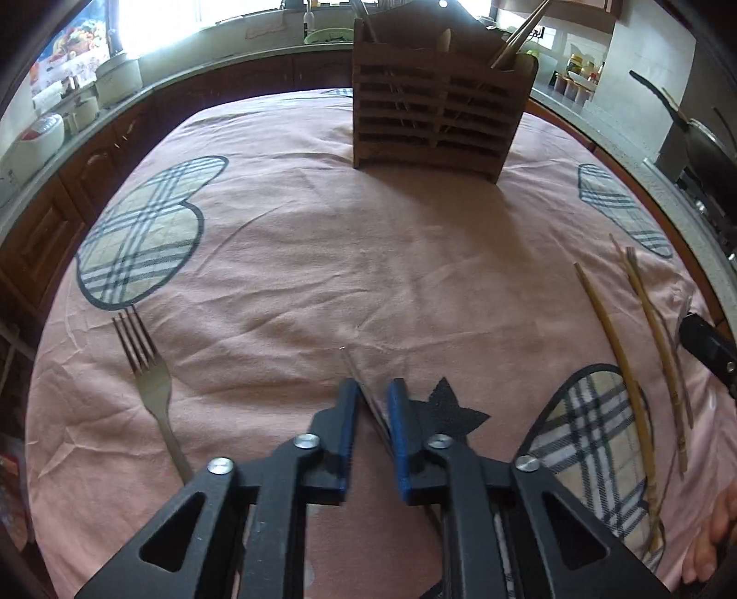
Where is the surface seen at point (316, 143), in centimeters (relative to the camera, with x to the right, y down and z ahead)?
(-5.6, -19.0, 27.5)

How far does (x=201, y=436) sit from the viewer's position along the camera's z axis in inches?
4.77

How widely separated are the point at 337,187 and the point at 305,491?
223mm

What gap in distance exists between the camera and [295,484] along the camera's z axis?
6.4 centimetres

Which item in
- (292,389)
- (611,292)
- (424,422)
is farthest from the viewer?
(611,292)

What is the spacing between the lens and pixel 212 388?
13.5 centimetres

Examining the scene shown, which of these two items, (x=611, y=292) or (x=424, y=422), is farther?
(x=611, y=292)

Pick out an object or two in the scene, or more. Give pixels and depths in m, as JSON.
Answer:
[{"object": "slatted wooden utensil holder", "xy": [438, 106], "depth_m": 0.197}, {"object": "fork", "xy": [148, 383], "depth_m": 0.132}]

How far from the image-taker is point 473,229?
209 millimetres

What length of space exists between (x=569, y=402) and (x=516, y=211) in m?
0.18

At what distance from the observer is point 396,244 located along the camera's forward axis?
19.4cm

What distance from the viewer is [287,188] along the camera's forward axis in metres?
0.22

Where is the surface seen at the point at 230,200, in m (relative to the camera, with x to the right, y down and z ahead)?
(-0.118, -0.099, 0.215)

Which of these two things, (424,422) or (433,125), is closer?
(424,422)

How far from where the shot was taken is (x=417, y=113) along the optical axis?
0.671 feet

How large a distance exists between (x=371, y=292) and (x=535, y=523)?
14.4 centimetres

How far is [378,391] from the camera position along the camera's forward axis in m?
0.14

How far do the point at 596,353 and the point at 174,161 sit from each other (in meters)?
0.48
